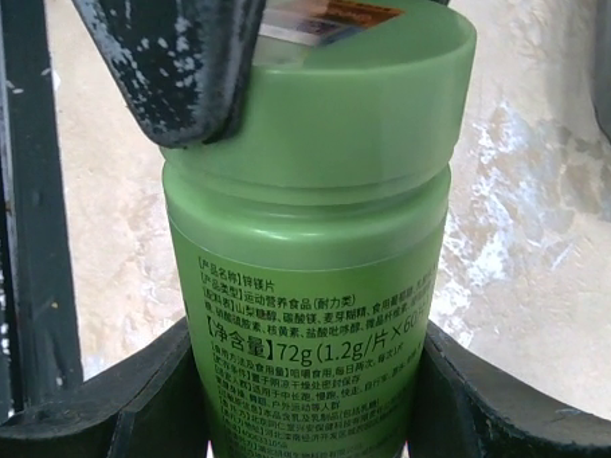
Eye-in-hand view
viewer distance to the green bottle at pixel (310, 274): 77mm.
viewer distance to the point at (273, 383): 91mm.
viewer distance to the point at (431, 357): 107mm.
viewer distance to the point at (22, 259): 317mm.
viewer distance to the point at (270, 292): 80mm.
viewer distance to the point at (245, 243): 75mm.
